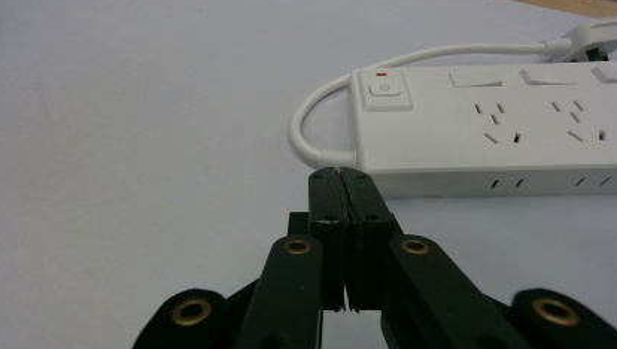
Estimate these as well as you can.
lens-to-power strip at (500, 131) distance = 17 centimetres
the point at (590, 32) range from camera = 21 centimetres
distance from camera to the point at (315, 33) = 29 centimetres
